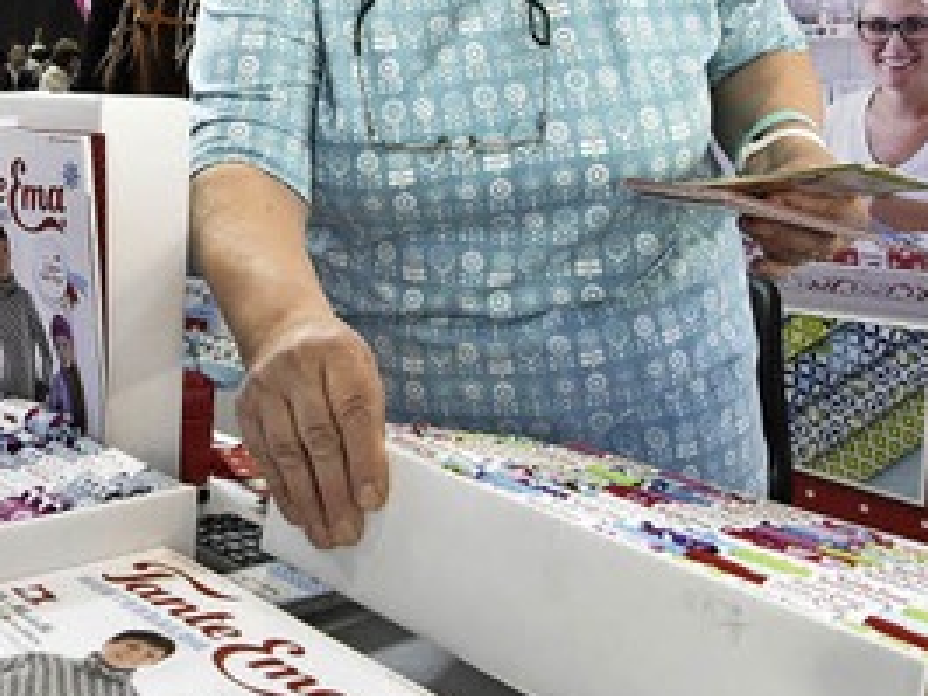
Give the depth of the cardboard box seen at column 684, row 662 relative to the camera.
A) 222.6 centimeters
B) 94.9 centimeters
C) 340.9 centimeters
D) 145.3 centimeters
B)
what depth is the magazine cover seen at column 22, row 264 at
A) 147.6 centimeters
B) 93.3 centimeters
A)
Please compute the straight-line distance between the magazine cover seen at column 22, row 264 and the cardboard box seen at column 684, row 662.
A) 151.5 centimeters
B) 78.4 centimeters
B)
